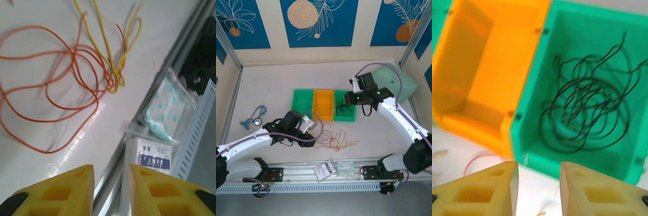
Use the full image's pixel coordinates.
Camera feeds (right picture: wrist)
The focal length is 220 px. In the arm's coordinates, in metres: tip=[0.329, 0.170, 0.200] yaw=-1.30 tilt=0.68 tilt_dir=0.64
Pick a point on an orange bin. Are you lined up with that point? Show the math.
Orange bin: pixel (486, 64)
Where the gripper would land if lowered vertically: (580, 144)
Error right in the picture ~ -0.133 m
Error up in the picture ~ 0.108 m
Picture right, in the arm's axes = (cos(yaw), sin(yaw)) = (cos(-1.30), sin(-1.30)) = (0.267, -0.964)
Picture up, in the arm's axes = (-sin(yaw), cos(yaw)) = (0.964, 0.267)
Move = error right * picture right + error up * picture up = -0.133 * (0.267, -0.964) + 0.108 * (0.964, 0.267) = (0.069, 0.157) m
Goal = tip + move = (0.329, 0.170) + (0.069, 0.157) = (0.398, 0.327) m
Length of the move = sqrt(0.069**2 + 0.157**2) = 0.171 m
Lined up (within 0.02 m)? 0.171 >= 0.02, so no
